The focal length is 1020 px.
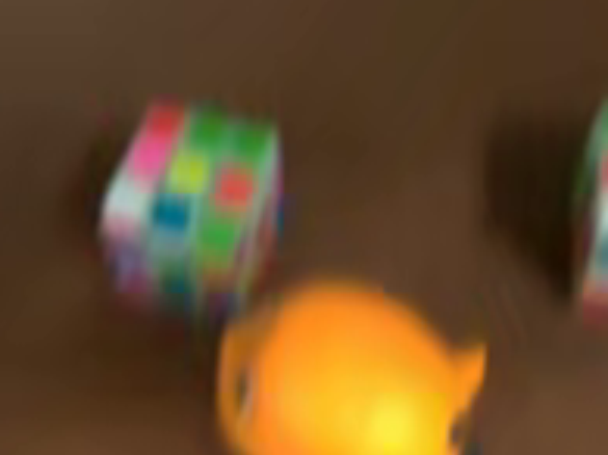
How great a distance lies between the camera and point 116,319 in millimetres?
432

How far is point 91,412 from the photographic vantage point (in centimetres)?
41.1

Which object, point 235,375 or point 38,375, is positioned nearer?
point 235,375

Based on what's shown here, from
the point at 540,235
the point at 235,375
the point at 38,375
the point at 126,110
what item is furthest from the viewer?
the point at 126,110

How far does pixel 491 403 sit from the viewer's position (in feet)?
1.348

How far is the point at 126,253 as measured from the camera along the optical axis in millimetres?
403

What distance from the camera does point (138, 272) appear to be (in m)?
0.413

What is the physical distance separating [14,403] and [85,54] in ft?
0.618

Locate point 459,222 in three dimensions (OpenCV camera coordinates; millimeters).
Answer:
(62, -3, 450)

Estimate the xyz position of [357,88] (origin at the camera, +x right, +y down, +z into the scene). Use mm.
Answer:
(23, -65, 488)

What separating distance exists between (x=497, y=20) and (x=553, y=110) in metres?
0.057

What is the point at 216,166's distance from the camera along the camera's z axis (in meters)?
0.399

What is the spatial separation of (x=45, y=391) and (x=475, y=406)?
0.555ft

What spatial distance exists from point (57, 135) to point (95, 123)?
1.9cm

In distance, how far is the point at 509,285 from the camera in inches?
17.14

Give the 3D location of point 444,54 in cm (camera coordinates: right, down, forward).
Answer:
(6.3, -8.2, 49.6)

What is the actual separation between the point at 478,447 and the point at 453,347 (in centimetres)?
4.0

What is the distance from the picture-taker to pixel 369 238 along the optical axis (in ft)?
1.469

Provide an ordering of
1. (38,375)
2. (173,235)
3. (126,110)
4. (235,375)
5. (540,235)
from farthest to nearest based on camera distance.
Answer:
(126,110) > (540,235) > (38,375) > (173,235) > (235,375)

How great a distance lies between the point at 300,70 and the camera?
19.46 inches

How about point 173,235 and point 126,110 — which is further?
point 126,110

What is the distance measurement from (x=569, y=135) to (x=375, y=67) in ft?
0.294

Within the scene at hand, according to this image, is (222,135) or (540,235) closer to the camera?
(222,135)
